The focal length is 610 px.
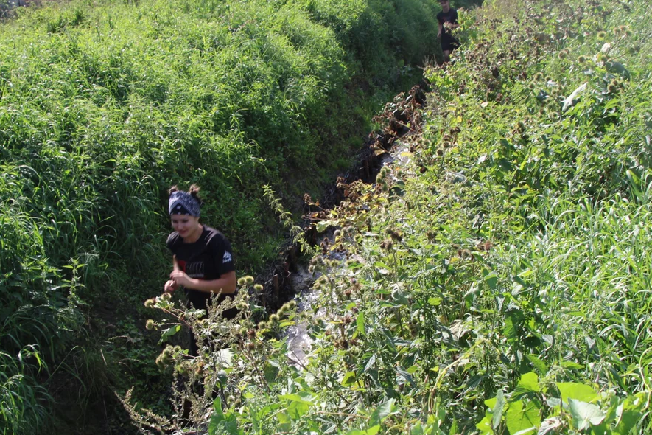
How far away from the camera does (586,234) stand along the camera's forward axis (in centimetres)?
367

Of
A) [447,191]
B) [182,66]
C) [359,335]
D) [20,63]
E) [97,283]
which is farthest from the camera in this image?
[182,66]

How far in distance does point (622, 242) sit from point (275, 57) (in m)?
6.81

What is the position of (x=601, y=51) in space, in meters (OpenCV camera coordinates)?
(2.39, -1.44, 5.29)

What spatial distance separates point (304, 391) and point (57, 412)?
269 centimetres

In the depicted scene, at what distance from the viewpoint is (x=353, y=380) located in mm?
2854

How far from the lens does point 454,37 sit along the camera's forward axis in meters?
12.4

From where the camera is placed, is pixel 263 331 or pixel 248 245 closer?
pixel 263 331

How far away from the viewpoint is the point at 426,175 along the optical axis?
16.2 ft

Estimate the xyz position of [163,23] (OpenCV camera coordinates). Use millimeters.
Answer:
(-2509, -3006, 9448)

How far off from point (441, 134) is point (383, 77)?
278 inches

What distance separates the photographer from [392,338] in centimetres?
271

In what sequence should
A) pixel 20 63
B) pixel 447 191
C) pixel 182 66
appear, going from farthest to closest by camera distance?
pixel 182 66, pixel 20 63, pixel 447 191

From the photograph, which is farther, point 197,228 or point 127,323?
point 127,323

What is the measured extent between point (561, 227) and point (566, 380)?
1609 millimetres

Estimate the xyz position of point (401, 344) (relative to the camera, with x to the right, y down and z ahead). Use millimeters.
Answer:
(337, 565, 2702)

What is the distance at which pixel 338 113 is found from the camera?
32.6ft

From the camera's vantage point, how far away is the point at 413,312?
114 inches

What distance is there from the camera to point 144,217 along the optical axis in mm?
5458

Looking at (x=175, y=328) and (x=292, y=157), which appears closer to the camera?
(x=175, y=328)

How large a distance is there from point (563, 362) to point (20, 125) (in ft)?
16.1

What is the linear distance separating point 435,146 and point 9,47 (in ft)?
16.5

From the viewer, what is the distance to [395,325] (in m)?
3.09
